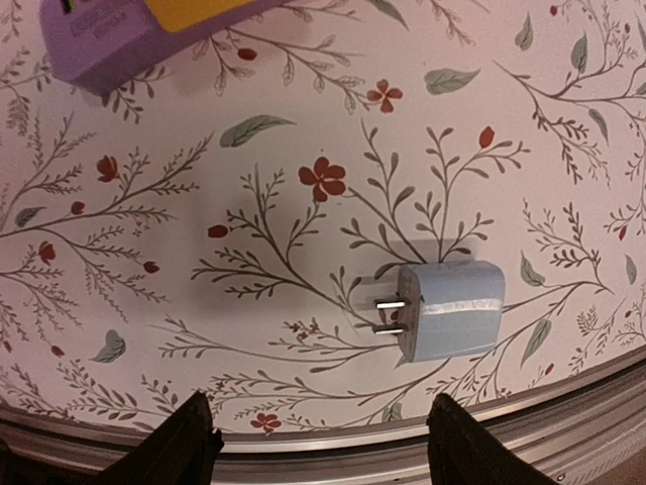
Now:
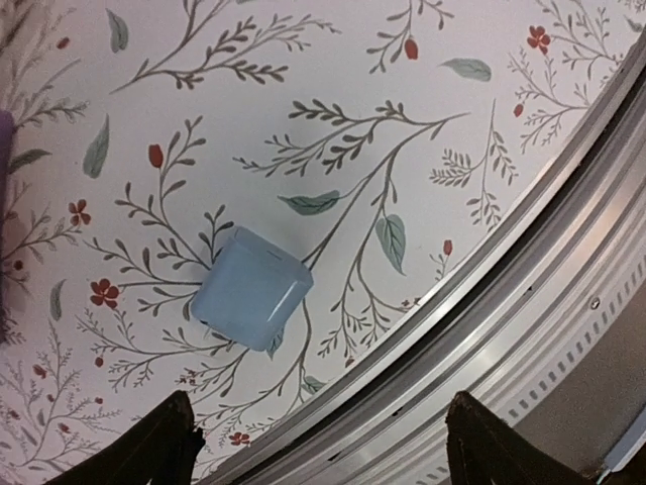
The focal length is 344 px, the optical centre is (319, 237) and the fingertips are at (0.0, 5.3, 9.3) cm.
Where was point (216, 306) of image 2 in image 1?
[452, 300]
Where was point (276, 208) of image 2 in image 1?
[514, 255]
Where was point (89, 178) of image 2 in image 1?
[424, 86]
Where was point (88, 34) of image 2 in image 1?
[508, 12]
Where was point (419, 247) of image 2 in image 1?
[541, 355]
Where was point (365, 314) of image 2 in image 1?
[481, 380]
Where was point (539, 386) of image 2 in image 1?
out of view
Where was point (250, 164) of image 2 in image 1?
[527, 212]
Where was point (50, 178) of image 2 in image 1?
[386, 43]
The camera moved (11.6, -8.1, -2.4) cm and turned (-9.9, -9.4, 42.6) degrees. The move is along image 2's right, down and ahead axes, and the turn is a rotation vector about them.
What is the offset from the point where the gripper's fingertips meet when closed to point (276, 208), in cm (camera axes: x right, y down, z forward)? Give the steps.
Same point in image 1: (514, 255)
Lens distortion: too large to triangulate
Depth by eye ≈ 16.1 cm
Right of the camera = (x − centre x) × depth / focal length = (276 − 319) × 16.1 / 344 = -2.0 cm
Down from the camera = (y − centre y) × depth / focal length = (208 − 237) × 16.1 / 344 = -1.4 cm
Offset = (right, down, depth) − fingertips = (-2.0, -1.4, 16.1) − (0.0, 5.3, 9.3) = (-2.0, -6.7, 6.8) cm
Between the fingers? no
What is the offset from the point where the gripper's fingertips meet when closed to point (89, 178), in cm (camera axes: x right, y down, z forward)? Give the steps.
Same point in image 1: (424, 86)
Lens distortion: too large to triangulate
Depth by eye ≈ 14.5 cm
Right of the camera ≈ -11.6 cm
Down from the camera ≈ -3.0 cm
Offset = (right, down, depth) − fingertips = (-11.6, -3.0, 14.5) − (0.0, 5.3, 9.3) = (-11.6, -8.3, 5.2) cm
Between the fingers? no
